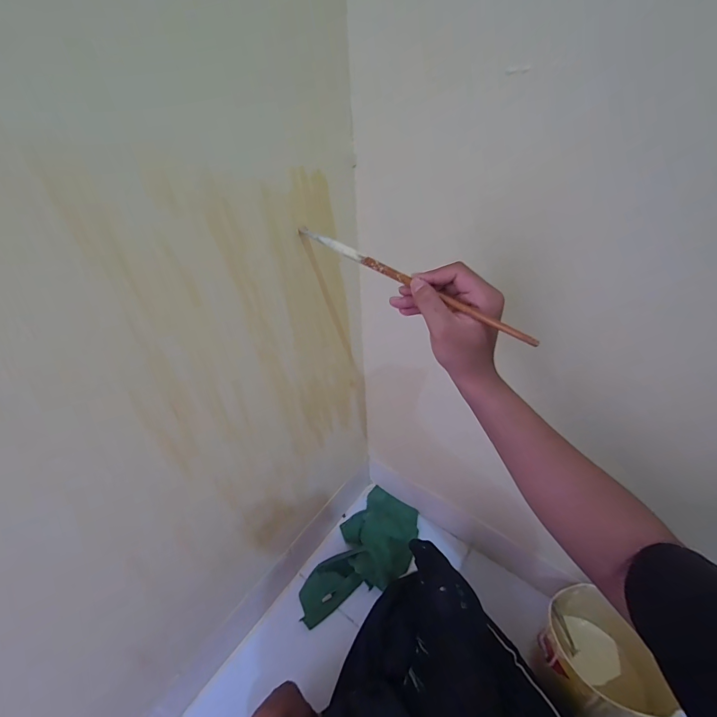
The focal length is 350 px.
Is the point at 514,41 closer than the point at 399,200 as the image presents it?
Yes

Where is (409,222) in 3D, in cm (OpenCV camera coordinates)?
(6.6, -17.5, 45.2)

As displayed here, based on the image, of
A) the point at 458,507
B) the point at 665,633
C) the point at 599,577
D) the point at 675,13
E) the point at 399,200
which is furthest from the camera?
the point at 458,507

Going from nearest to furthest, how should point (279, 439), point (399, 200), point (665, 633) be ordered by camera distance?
1. point (665, 633)
2. point (399, 200)
3. point (279, 439)

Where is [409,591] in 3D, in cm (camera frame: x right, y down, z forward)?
(8.5, 38.7, 58.2)

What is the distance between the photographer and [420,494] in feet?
2.501

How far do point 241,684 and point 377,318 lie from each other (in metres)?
0.648

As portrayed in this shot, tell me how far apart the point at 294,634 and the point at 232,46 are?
896mm

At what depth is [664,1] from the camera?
0.231 metres

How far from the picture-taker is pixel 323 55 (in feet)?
1.394

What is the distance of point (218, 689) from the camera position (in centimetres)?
57.8

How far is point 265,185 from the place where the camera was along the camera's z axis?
0.378m

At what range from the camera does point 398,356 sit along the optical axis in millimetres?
611

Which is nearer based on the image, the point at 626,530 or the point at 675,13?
the point at 675,13

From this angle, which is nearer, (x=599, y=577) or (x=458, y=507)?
(x=599, y=577)

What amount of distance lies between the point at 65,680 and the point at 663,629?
0.692 meters

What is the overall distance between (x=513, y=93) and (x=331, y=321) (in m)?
0.350

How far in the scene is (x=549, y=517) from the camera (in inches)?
14.54

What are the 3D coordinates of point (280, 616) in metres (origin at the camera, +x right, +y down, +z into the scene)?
(-0.145, 0.481, 0.652)

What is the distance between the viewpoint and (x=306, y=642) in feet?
2.020

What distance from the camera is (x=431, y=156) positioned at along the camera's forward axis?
1.333 ft

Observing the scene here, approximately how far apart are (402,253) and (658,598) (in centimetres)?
43.1

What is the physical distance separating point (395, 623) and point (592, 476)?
385mm
